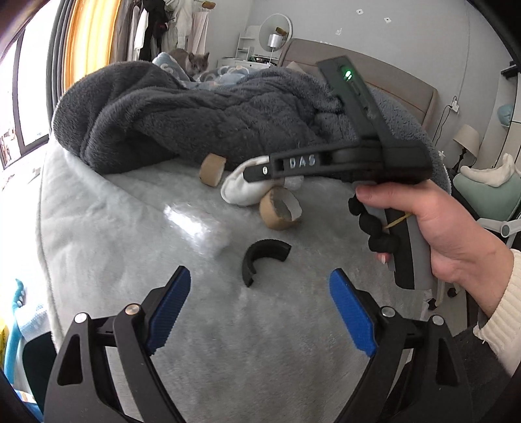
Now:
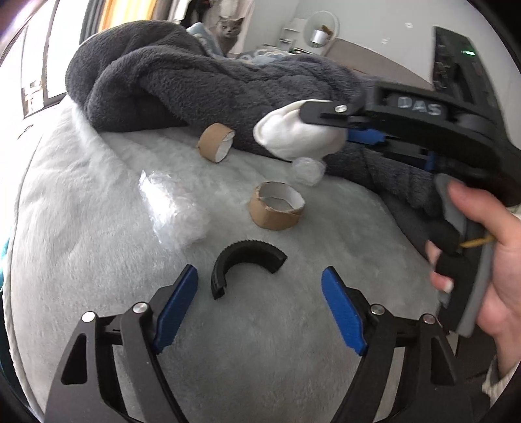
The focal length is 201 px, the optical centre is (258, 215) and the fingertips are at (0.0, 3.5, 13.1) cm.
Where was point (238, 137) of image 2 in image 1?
[228, 161]
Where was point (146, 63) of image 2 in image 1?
[138, 109]
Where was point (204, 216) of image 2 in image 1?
[227, 229]
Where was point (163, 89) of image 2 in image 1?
[158, 131]
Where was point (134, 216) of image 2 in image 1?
[167, 241]
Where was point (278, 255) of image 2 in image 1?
[285, 246]
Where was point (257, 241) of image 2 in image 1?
[267, 240]
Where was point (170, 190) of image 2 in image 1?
[196, 215]
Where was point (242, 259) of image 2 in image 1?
[259, 255]
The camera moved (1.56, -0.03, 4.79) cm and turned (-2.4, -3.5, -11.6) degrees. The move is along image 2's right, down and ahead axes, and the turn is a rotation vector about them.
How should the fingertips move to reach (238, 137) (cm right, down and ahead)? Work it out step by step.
Match in image 1: (228, 161)
Lens distortion: small
Without the rotation = (228, 161) rotated by (2.4, 3.5, 11.6) degrees = (252, 148)
Shift in x = 252 - 238 = 14 px
Pixels from centre = 252 - 258 = -6 px
Depth = (focal length * move right - pixels from centre * move ahead) / shift = (201 * 1.56 - (-6) * 4.79) / 14 = (313.56 - (-28.74)) / 14 = 342.3 / 14 = 24.4 cm
Right of the camera ~ -2.6 cm
Down from the camera ~ -10.1 cm
Offset = (right, down, depth) - fingertips = (-2.6, -10.1, 24.4) - (0.0, 3.5, 13.1) = (-2.6, -13.6, 11.3) cm
Between the fingers? no
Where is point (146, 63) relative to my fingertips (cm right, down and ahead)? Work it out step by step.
Match in image 1: (138, 109)
Lens distortion: too large to triangulate
Depth by eye ~ 14.8 cm
Right of the camera ~ -12.6 cm
Down from the camera ~ -17.1 cm
Offset = (right, down, depth) - fingertips = (-12.6, -17.1, 14.8) - (0.0, 3.5, 13.1) = (-12.6, -20.6, 1.7) cm
Between the fingers? no
